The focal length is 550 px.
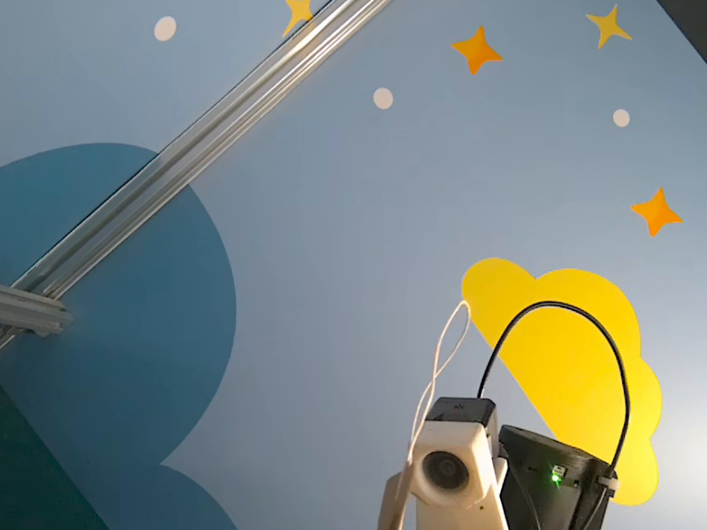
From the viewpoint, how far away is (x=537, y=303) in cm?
68.2

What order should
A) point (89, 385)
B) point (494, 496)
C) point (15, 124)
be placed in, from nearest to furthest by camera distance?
point (494, 496) < point (15, 124) < point (89, 385)

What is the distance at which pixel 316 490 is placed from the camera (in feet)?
2.119

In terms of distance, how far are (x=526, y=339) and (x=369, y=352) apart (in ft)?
0.650

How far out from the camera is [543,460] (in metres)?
0.301

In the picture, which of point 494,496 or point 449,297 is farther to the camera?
point 449,297

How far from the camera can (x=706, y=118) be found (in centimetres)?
72.1

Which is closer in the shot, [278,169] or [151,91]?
[151,91]

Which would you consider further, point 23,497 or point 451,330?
point 451,330

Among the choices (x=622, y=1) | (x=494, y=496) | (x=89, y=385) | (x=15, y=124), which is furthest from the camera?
(x=622, y=1)

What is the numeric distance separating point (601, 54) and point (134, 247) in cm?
63.2

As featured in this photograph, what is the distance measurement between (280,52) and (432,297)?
331mm

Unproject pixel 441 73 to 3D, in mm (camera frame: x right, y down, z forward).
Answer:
(112, -217, 741)

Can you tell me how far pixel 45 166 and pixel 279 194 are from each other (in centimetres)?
25.4

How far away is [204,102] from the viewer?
0.687 metres

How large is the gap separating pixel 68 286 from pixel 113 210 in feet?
0.357

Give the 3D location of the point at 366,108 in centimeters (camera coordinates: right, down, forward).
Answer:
(1.8, -17.5, 73.5)

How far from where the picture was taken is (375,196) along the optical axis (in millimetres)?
713

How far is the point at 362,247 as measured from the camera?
70.2 centimetres

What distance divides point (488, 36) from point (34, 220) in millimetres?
577

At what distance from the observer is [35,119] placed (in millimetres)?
538

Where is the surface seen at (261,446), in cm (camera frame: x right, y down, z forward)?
(-11.4, 21.5, 65.8)

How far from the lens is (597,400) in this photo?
2.154ft
